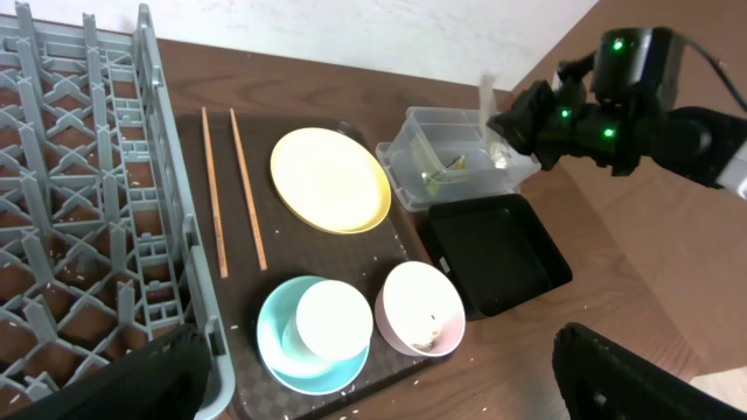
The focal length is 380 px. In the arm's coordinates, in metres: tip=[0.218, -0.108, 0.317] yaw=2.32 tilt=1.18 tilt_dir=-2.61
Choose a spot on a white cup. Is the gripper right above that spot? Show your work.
White cup: pixel (328, 330)
Where the gripper would land: below the picture
Offset right in the picture ≈ 0.077 m
Offset up in the picture ≈ 0.098 m
Picture right, in the arm's axes = (cos(yaw), sin(yaw)) = (cos(2.32), sin(2.32)) = (-0.681, 0.732)
Picture up, in the arm's axes = (-sin(yaw), cos(yaw)) = (-0.732, -0.681)
Move = offset right × picture right + offset up × picture up = 0.077 × (-0.681, 0.732) + 0.098 × (-0.732, -0.681) = (-0.124, -0.010) m
New position = tip + move = (0.218, -0.108) + (-0.124, -0.010) = (0.094, -0.118) m
Length of the move = √((-0.124)² + (-0.010)²) = 0.124 m
Lined up (within 0.02 m)? 0.124 ≥ 0.02, so no
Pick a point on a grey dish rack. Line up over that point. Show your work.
Grey dish rack: pixel (105, 274)
Where the gripper would land: below the picture
Offset right in the picture ≈ -0.122 m
Offset up in the picture ≈ 0.138 m
Picture right, in the arm's axes = (cos(yaw), sin(yaw)) = (cos(2.32), sin(2.32)) = (-0.681, 0.732)
Picture up, in the arm's axes = (-sin(yaw), cos(yaw)) = (-0.732, -0.681)
Move = offset right × picture right + offset up × picture up = -0.122 × (-0.681, 0.732) + 0.138 × (-0.732, -0.681) = (-0.018, -0.183) m
New position = tip + move = (0.218, -0.108) + (-0.018, -0.183) = (0.200, -0.291) m
Length of the move = √((-0.018)² + (-0.183)²) = 0.184 m
Lined up already (within 0.02 m)? 0.184 ≥ 0.02, so no
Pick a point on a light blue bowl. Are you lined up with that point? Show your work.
Light blue bowl: pixel (315, 379)
Where the gripper would land: below the picture
Offset right in the picture ≈ 0.096 m
Offset up in the picture ≈ 0.074 m
Picture right, in the arm's axes = (cos(yaw), sin(yaw)) = (cos(2.32), sin(2.32)) = (-0.681, 0.732)
Picture up, in the arm's axes = (-sin(yaw), cos(yaw)) = (-0.732, -0.681)
Move = offset right × picture right + offset up × picture up = 0.096 × (-0.681, 0.732) + 0.074 × (-0.732, -0.681) = (-0.120, 0.020) m
New position = tip + move = (0.218, -0.108) + (-0.120, 0.020) = (0.098, -0.088) m
Length of the move = √((-0.120)² + 0.020²) = 0.122 m
Lined up (within 0.02 m)? 0.122 ≥ 0.02, so no
